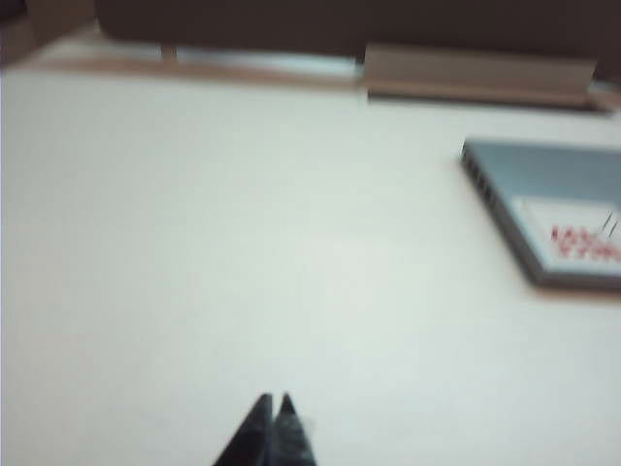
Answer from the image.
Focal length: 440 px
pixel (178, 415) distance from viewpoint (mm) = 224
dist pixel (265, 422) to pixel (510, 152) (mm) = 454
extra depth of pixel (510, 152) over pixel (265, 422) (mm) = 381
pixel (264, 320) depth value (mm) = 279
